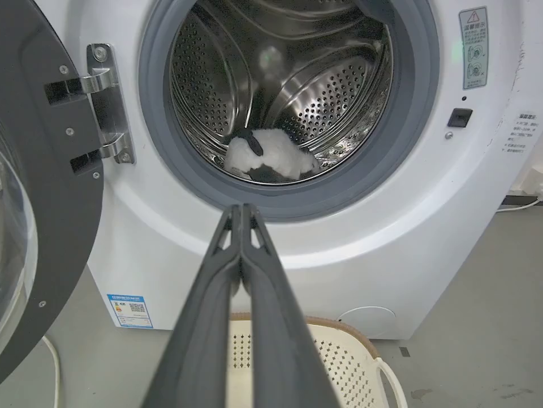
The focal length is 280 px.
(1) Is the separation between point x=115, y=375 and the camera under 40 inches?
1. Yes
2. No
Solution: 1
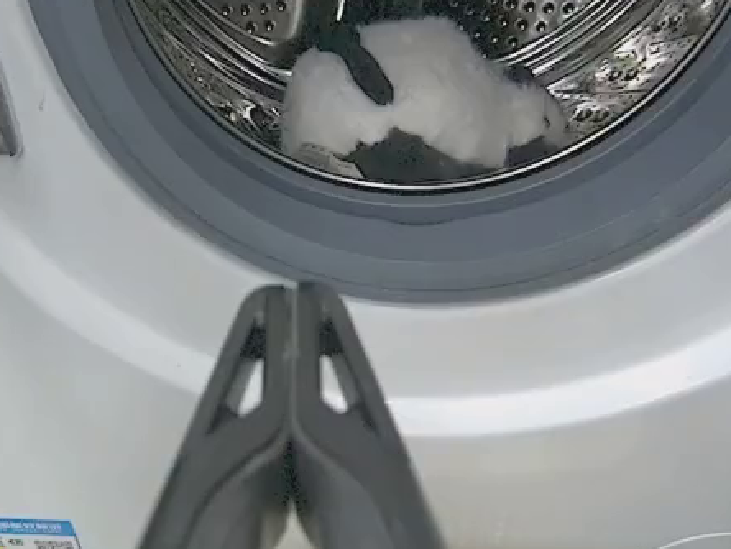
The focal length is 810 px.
(2) Is the separation between point x=485, y=262 and the camera under 8 inches?
1. Yes
2. No
Solution: 2
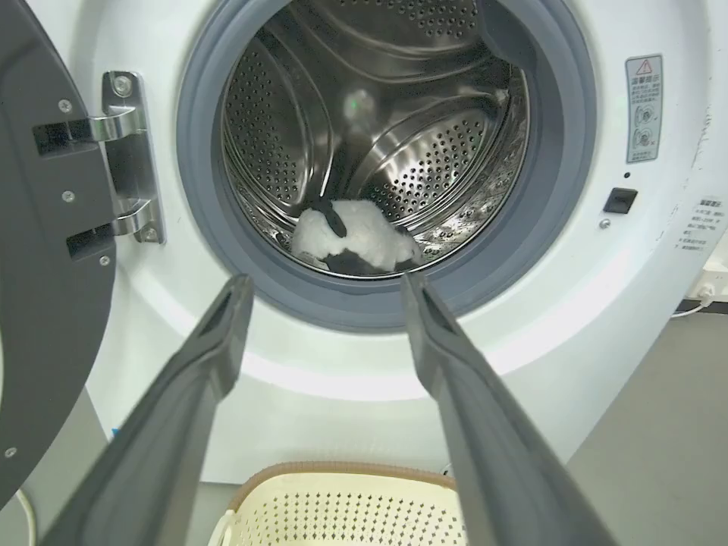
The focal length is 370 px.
(3) Is the separation between point x=309, y=331 and the camera under 6.9 inches?
1. Yes
2. No
Solution: 2
